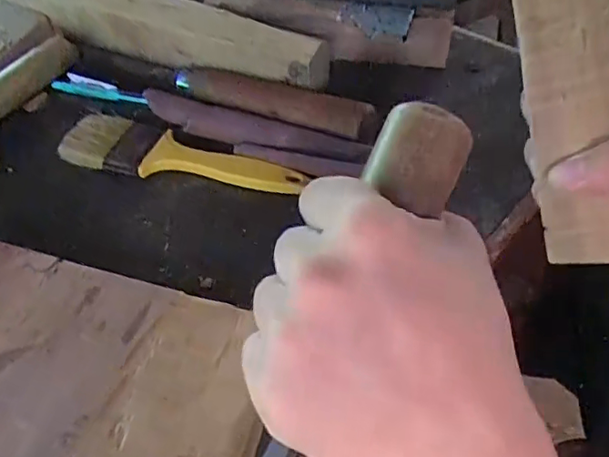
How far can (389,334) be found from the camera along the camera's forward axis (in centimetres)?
17.0

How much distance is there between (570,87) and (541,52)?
0.071ft

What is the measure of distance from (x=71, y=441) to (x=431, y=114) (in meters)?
0.20

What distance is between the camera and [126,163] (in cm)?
37.9

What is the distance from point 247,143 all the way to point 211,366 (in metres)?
0.16

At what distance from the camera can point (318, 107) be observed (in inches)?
14.80

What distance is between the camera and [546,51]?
26.9 centimetres

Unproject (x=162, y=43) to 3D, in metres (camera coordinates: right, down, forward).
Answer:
(-0.104, -0.135, 0.419)

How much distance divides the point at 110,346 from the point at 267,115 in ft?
0.59

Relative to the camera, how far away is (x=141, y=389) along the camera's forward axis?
26.5 centimetres

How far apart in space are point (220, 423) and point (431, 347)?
0.12 metres

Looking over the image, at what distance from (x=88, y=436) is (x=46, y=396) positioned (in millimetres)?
30

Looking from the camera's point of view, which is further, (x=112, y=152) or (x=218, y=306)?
(x=112, y=152)

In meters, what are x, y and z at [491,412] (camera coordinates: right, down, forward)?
(0.058, 0.057, 0.178)

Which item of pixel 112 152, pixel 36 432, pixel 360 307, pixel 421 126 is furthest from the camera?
pixel 112 152

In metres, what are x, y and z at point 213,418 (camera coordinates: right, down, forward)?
(-0.040, 0.083, 0.253)

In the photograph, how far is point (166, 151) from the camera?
0.39 m

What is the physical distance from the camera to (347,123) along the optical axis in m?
0.38

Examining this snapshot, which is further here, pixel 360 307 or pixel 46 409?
pixel 46 409

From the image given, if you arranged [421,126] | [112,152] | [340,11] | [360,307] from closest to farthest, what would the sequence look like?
1. [360,307]
2. [421,126]
3. [112,152]
4. [340,11]

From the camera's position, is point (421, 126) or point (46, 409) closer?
point (421, 126)

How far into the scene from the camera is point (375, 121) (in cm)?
37.1

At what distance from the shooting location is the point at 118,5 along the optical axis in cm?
41.9
